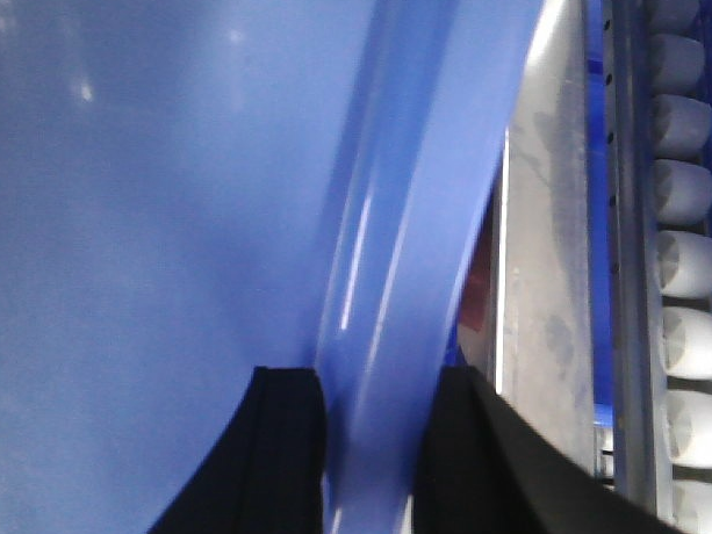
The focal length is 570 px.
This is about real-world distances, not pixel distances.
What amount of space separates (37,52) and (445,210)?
0.482 feet

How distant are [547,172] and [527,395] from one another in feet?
0.29

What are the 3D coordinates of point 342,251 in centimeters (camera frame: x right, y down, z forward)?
(-0.4, -0.5, 16.7)

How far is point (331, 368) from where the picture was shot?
11.8 cm

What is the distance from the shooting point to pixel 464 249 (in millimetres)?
105

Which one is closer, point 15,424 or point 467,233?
point 467,233

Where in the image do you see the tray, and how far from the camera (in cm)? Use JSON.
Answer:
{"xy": [165, 201], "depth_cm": 16.8}

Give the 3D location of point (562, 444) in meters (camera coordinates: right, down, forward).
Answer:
(0.074, 0.064, 0.208)

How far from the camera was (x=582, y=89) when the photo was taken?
0.791ft

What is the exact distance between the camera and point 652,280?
0.25 m

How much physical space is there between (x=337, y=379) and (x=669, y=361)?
0.610 ft

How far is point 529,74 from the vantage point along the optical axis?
0.24 m

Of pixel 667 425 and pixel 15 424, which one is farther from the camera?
pixel 667 425

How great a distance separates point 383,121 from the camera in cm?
15.5

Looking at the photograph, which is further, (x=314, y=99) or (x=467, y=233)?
(x=314, y=99)

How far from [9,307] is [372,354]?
0.12m

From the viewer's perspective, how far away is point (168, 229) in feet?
0.55

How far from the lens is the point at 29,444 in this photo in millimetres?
161
